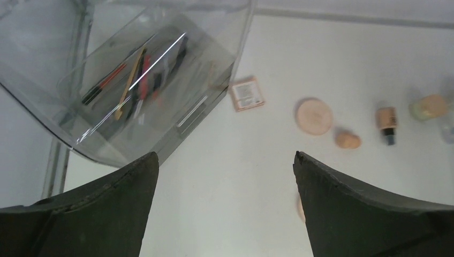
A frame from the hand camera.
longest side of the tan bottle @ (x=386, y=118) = 90 millimeters
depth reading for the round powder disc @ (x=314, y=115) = 553 millimeters
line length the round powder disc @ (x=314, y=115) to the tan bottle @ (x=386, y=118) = 174 millimeters
